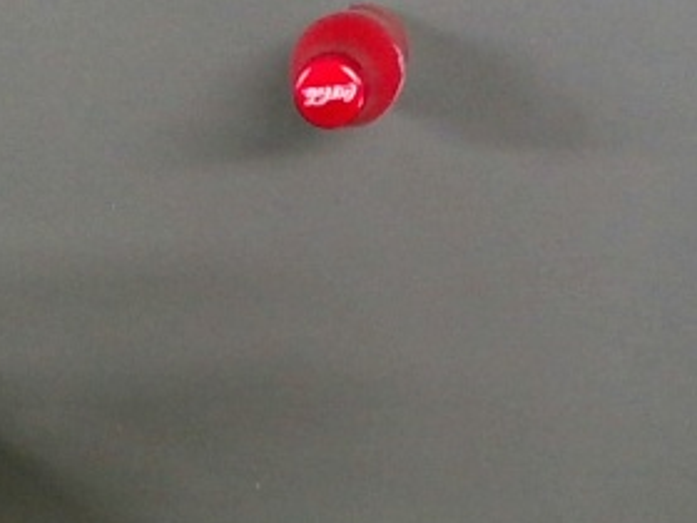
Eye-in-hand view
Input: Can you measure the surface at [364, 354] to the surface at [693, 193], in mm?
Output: 223 mm
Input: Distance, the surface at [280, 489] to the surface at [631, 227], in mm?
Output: 282 mm
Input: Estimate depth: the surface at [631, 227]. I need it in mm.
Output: 569 mm
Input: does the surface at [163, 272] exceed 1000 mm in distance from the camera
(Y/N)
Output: N
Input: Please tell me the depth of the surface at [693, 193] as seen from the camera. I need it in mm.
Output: 561 mm
